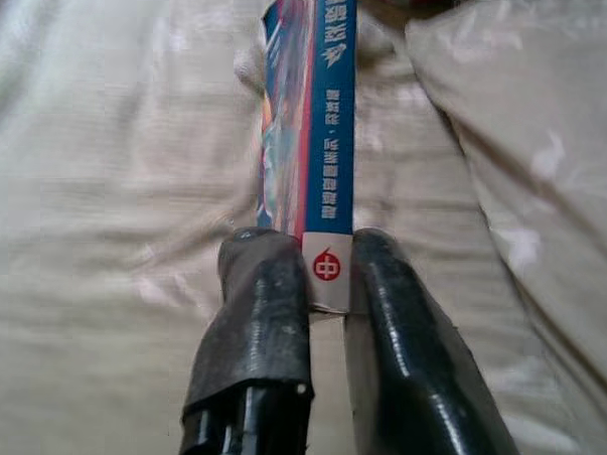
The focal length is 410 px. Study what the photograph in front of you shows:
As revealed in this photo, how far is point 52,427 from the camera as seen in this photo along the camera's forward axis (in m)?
0.292

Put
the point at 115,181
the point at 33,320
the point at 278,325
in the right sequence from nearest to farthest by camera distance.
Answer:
the point at 278,325 < the point at 33,320 < the point at 115,181

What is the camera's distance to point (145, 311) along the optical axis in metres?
0.345

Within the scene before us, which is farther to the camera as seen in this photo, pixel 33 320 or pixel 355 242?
pixel 33 320

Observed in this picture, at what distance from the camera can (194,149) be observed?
453 mm

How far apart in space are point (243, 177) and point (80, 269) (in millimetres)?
182

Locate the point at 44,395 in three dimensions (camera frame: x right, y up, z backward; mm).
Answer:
(-198, -128, -303)

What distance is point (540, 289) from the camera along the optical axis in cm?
32.1

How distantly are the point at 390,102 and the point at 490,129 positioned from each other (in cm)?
15.7

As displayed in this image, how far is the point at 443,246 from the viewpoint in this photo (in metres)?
0.398

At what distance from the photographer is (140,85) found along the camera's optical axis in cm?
50.4

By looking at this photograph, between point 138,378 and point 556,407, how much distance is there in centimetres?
32.3

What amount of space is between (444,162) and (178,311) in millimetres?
327

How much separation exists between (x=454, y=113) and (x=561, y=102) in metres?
0.101

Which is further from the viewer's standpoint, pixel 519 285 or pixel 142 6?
pixel 142 6

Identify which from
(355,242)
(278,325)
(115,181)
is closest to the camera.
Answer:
(278,325)

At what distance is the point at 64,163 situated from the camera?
43.0 cm

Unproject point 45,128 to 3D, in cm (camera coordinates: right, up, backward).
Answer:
(-29.9, 11.5, -45.5)

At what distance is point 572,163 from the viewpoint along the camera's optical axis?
0.331m

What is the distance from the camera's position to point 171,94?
1.635 feet

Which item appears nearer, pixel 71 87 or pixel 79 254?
pixel 79 254

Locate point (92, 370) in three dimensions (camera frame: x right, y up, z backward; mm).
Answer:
(-168, -114, -315)

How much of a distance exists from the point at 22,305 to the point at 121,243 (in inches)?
3.73
